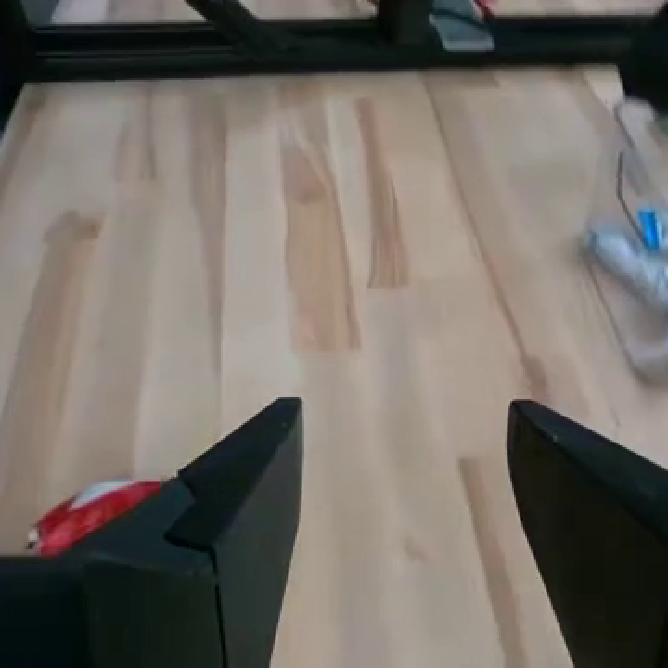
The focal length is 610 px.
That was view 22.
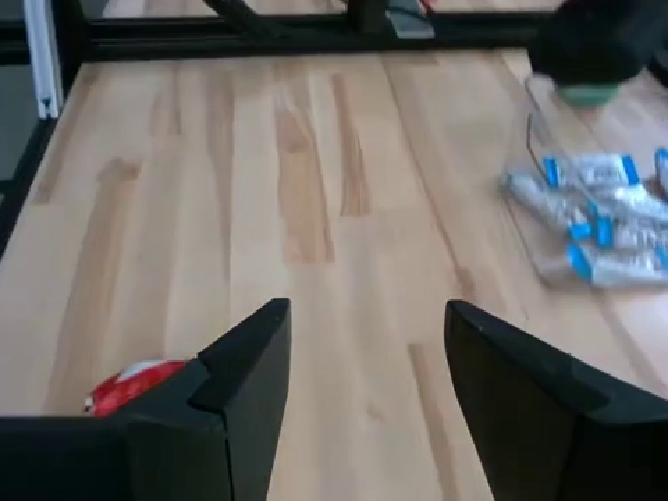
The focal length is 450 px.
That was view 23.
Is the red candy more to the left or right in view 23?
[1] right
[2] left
2

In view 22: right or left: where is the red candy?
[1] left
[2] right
1

